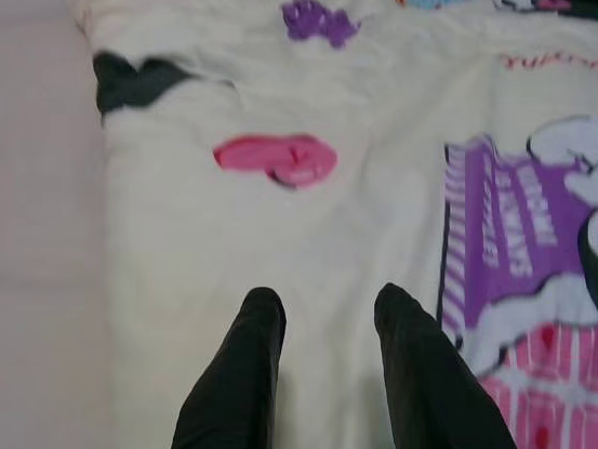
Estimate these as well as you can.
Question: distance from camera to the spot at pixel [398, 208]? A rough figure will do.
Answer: Its depth is about 22cm.

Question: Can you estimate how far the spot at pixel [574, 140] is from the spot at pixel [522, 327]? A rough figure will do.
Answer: Approximately 14cm.

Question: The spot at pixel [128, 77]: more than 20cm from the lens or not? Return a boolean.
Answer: True

